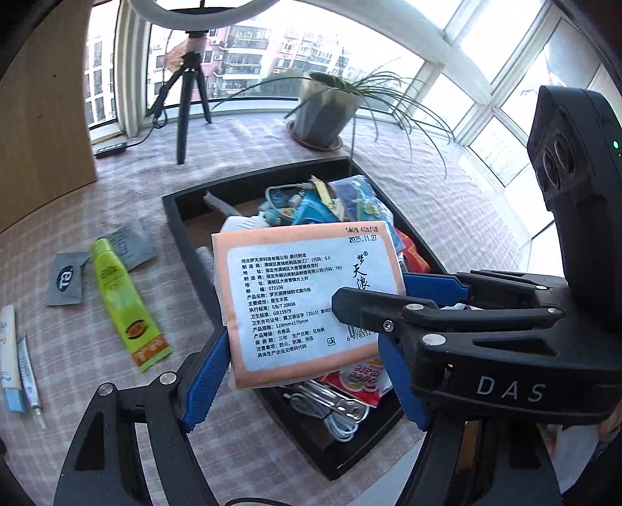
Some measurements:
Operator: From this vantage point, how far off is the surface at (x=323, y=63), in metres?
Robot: Approximately 0.464 m.
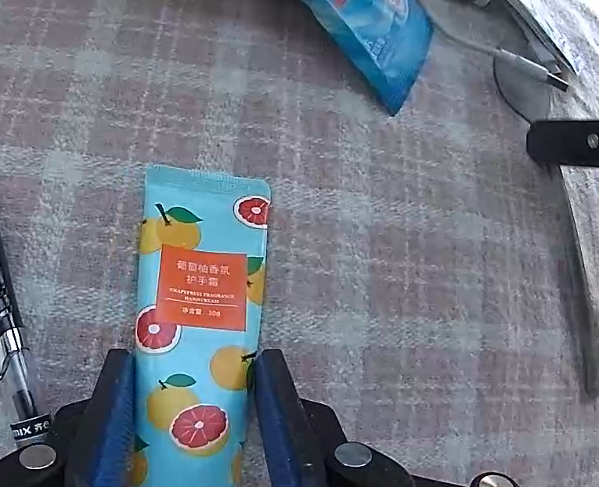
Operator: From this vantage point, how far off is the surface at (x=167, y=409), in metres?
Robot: Approximately 0.106 m.
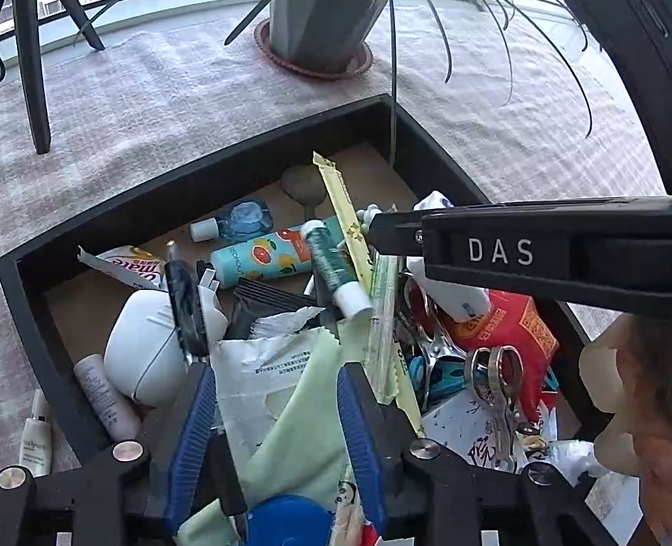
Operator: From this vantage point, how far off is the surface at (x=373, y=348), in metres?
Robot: Approximately 0.208 m.
